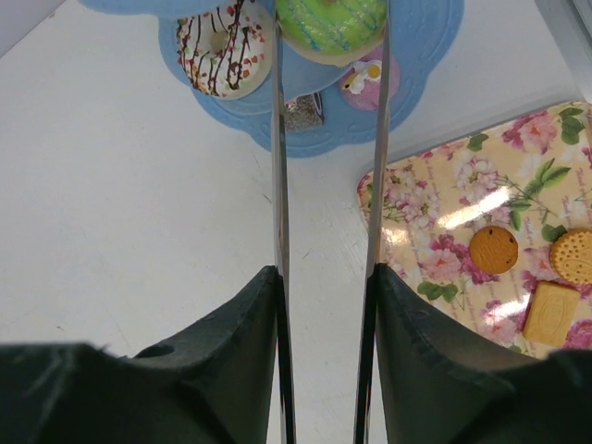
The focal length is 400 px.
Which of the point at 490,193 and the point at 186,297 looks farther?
the point at 186,297

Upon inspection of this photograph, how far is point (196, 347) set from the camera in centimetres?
7.6

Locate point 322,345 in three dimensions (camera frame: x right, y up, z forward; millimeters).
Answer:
(28, -129, 417)

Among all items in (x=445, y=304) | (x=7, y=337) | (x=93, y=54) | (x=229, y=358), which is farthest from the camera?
(x=7, y=337)

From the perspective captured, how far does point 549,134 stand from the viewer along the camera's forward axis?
323 mm

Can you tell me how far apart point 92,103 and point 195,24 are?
0.237 meters

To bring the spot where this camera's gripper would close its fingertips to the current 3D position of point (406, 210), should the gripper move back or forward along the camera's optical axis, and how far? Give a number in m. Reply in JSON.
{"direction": "forward", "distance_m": 0.219}

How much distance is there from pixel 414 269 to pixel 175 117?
287mm

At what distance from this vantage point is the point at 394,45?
34.3cm

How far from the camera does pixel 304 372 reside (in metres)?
0.427

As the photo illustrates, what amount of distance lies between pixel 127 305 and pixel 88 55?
0.276 meters

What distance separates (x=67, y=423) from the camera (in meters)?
0.033

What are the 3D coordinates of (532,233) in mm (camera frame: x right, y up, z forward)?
(210, -10, 337)

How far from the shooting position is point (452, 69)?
33.8cm

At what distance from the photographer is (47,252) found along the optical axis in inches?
19.64

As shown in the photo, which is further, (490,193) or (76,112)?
(76,112)

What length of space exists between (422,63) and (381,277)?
27.3 centimetres

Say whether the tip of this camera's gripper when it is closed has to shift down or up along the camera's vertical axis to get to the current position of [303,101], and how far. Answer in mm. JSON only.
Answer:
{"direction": "up", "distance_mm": 120}

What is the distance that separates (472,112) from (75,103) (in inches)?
16.22

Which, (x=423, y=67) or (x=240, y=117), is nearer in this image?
(x=423, y=67)

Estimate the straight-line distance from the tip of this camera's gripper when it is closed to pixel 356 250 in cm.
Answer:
24.6

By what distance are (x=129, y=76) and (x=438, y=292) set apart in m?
0.384

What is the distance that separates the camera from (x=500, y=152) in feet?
1.103

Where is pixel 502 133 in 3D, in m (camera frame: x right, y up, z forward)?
(0.180, 0.077, 0.332)

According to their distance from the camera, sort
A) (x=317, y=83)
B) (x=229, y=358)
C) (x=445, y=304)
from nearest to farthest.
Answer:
(x=229, y=358), (x=317, y=83), (x=445, y=304)

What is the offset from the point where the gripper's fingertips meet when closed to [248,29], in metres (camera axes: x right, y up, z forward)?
(-0.041, 0.140, 0.105)

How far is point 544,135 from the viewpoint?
324 millimetres
